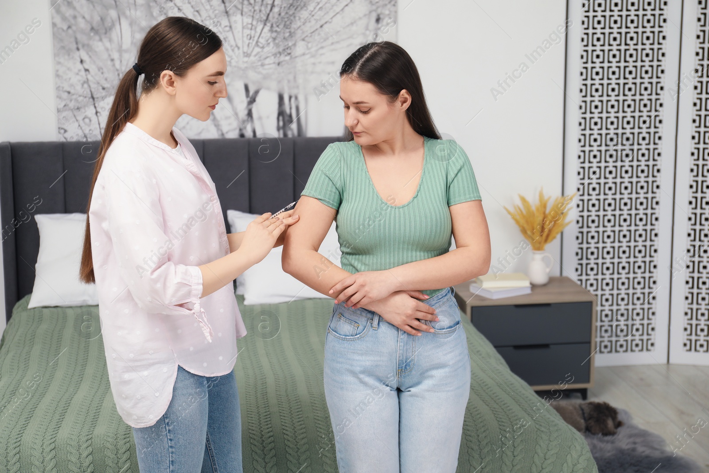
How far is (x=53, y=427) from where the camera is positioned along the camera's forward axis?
1.88 m

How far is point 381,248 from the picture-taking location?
1.38m

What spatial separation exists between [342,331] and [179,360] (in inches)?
13.4

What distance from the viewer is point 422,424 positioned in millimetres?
1325

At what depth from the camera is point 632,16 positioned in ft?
11.3

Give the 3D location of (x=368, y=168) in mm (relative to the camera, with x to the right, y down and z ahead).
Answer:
(30, -152, 1428)

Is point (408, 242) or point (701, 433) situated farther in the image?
point (701, 433)

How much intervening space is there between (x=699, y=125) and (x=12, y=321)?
3.63 meters

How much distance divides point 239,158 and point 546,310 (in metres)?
1.74

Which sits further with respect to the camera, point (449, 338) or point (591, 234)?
point (591, 234)

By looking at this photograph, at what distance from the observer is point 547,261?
364 cm

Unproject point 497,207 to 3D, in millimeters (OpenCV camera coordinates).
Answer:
(797, -163, 3574)

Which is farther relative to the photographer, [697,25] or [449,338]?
[697,25]

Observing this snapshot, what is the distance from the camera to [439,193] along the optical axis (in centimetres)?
139

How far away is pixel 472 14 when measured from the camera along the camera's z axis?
3385 millimetres

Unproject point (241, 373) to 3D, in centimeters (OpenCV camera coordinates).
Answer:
(-41, 49, 230)

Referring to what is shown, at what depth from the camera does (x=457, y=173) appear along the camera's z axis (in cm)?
141

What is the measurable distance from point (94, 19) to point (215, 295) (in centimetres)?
240

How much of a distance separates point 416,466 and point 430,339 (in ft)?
0.87

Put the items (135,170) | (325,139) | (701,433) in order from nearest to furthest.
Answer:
(135,170), (701,433), (325,139)

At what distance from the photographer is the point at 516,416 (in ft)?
6.43

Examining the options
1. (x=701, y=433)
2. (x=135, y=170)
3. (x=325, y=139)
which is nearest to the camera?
(x=135, y=170)

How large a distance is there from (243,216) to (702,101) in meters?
2.54
